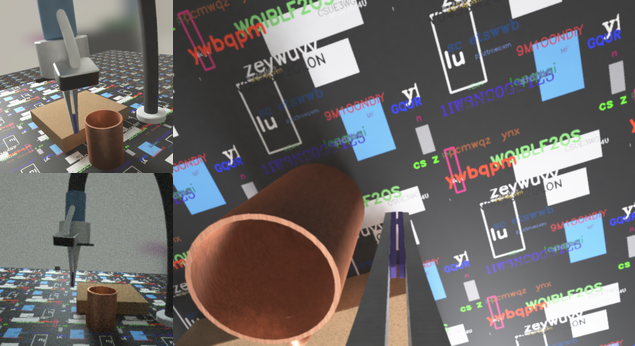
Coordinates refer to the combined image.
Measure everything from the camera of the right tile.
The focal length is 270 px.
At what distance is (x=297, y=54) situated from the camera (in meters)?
0.214

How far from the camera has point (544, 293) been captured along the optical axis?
27.9 centimetres

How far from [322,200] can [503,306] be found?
0.225m

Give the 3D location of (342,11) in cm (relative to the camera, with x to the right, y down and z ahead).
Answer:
(-4.7, -12.3, 20.6)

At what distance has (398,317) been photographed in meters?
0.232

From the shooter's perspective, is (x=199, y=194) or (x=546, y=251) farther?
(x=546, y=251)

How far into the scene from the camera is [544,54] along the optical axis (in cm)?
21.6

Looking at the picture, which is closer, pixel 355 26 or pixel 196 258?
pixel 196 258

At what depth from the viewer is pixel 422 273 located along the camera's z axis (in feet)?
0.255

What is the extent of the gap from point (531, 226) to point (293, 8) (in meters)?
0.275

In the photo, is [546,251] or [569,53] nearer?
[569,53]

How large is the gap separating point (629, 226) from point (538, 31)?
202 millimetres

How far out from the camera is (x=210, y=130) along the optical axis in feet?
0.753

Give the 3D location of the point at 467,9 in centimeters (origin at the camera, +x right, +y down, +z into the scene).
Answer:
(4.8, -12.5, 20.7)

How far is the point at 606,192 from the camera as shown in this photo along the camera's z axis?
0.249m

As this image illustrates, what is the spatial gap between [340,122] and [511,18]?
0.517 feet

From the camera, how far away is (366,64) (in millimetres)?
216
